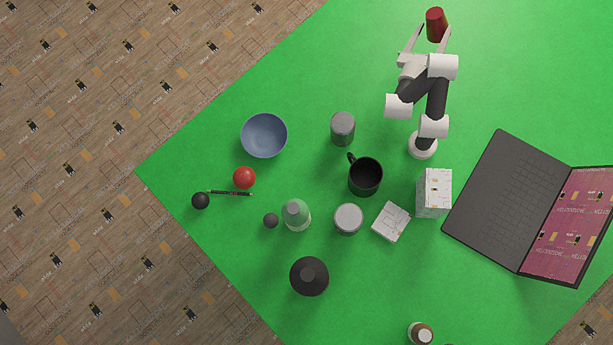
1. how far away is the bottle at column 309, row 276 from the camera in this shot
1.10 metres from the camera.
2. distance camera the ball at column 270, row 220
Around 1.40 metres.
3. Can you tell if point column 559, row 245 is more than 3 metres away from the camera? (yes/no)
no
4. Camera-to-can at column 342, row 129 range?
The camera is 1.37 metres from the can at column 342, row 129.
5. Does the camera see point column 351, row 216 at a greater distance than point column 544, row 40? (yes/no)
no
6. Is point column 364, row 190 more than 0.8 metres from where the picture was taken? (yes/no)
yes
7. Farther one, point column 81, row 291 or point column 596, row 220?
Point column 81, row 291 is the farther one.
